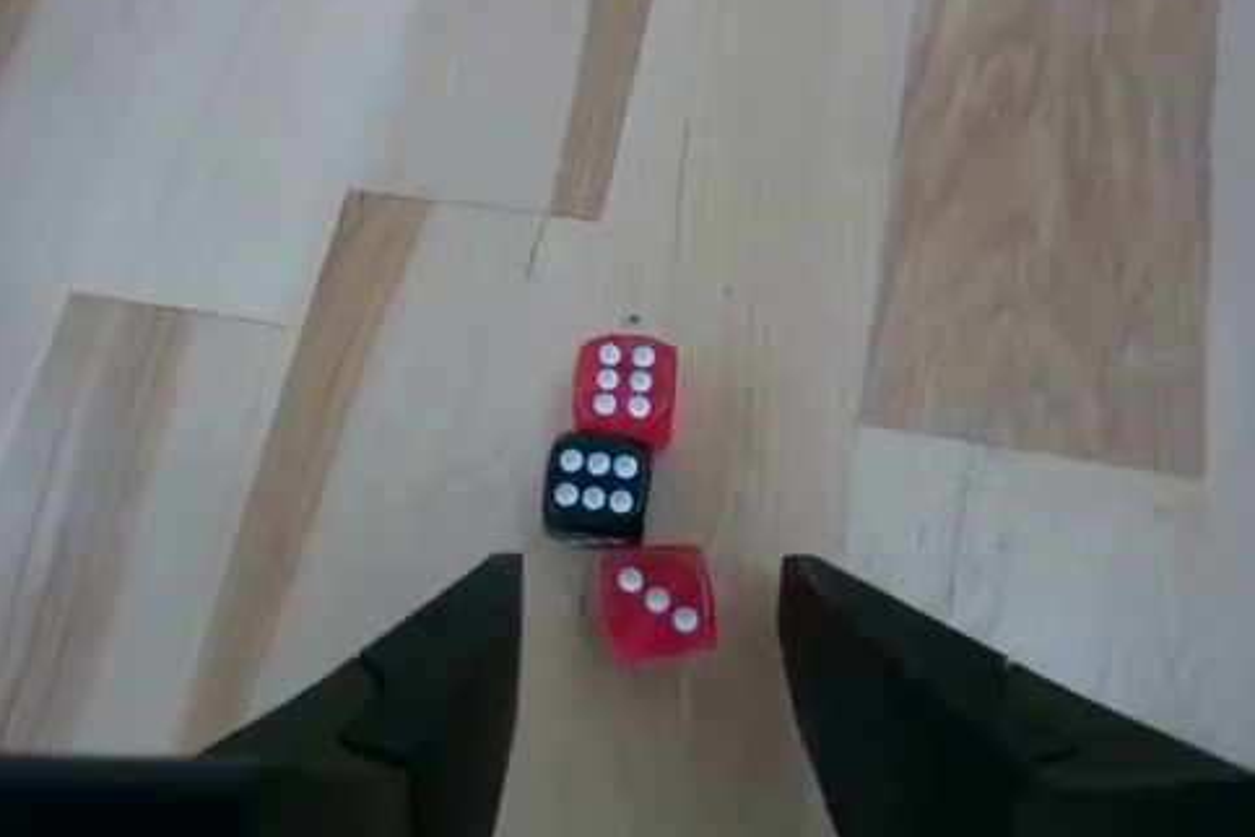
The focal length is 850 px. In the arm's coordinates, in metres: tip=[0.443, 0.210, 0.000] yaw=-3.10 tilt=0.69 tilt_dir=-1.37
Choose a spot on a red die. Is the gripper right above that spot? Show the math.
Red die: at (656, 578)
Where the gripper would land: (662, 589)
Gap right in the picture ~ -0.001 m
Gap up in the picture ~ 0.001 m
Picture right, in the arm's axes = (cos(yaw), sin(yaw)) = (cos(-3.10), sin(-3.10)) = (-0.999, -0.042)
Picture up, in the arm's axes = (-sin(yaw), cos(yaw)) = (0.042, -0.999)
Move = gap right * picture right + gap up * picture up = -0.001 * (-0.999, -0.042) + 0.001 * (0.042, -0.999) = (0.001, -0.001) m
New position = tip + move = (0.443, 0.210) + (0.001, -0.001) = (0.444, 0.209) m
Length of the move = sqrt(0.001**2 + (-0.001)**2) = 0.001 m
Lined up (within 0.02 m)? 0.001 < 0.02, so yes
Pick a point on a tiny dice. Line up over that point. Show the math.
Tiny dice: at (598, 476)
Where the gripper would land: (662, 589)
Gap right in the picture ~ -0.007 m
Gap up in the picture ~ 0.014 m
Picture right, in the arm's axes = (cos(yaw), sin(yaw)) = (cos(-3.10), sin(-3.10)) = (-0.999, -0.042)
Picture up, in the arm's axes = (-sin(yaw), cos(yaw)) = (0.042, -0.999)
Move = gap right * picture right + gap up * picture up = -0.007 * (-0.999, -0.042) + 0.014 * (0.042, -0.999) = (0.008, -0.014) m
New position = tip + move = (0.443, 0.210) + (0.008, -0.014) = (0.451, 0.196) m
Length of the move = sqrt(0.008**2 + (-0.014)**2) = 0.016 m
Lined up already (within 0.02 m)? 0.016 < 0.02, so yes
